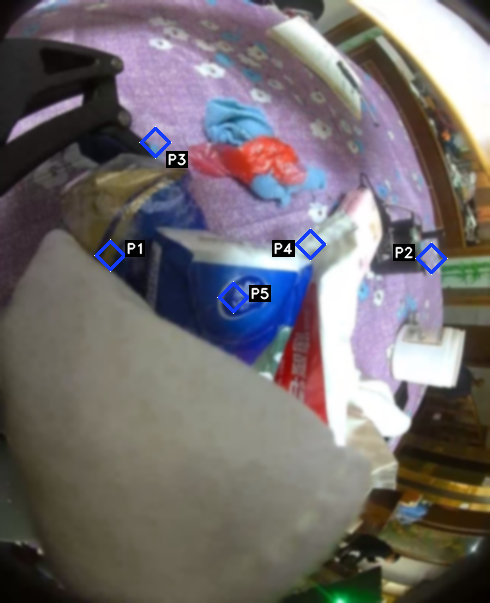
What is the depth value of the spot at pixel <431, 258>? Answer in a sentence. The distance between the lens and the spot at pixel <431, 258> is 16.5 inches.
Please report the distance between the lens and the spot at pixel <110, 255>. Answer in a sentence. Measured from the camera, the spot at pixel <110, 255> is 2.6 inches away.
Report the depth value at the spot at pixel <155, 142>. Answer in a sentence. The z-distance from the camera to the spot at pixel <155, 142> is 4.1 inches.
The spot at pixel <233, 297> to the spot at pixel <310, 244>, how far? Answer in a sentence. The spot at pixel <310, 244> lies at a distance from the spot at pixel <233, 297> of about 1.8 inches.
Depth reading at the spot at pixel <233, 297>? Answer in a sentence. The spot at pixel <233, 297> lies at roughly 2.8 inches from the camera.
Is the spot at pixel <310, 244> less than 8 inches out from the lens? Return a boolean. True
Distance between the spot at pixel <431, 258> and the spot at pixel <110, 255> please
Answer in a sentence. The spot at pixel <431, 258> and the spot at pixel <110, 255> sit about 24.0 inches from each other.
